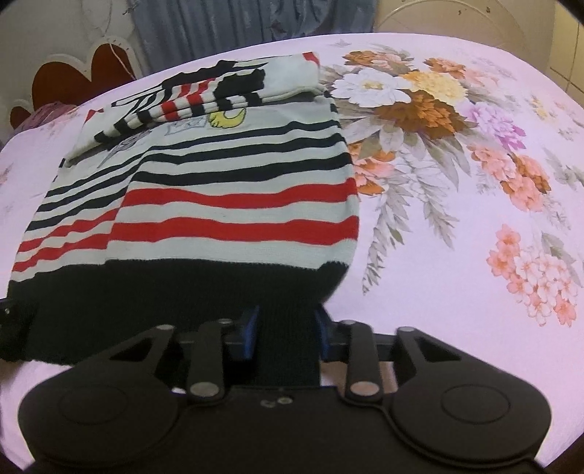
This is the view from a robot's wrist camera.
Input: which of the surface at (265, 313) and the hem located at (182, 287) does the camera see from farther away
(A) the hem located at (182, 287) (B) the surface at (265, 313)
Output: (A)
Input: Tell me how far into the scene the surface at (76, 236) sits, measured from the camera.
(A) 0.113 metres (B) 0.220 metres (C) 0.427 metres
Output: (B)
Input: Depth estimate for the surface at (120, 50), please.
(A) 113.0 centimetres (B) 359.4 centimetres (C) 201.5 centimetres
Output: (A)
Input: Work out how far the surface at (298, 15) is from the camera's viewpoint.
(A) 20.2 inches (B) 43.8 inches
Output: (B)
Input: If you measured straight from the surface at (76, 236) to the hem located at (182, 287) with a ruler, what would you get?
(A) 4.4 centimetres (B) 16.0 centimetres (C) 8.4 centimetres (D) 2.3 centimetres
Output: (B)
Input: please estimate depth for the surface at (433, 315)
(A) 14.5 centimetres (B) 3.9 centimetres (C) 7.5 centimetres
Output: (A)
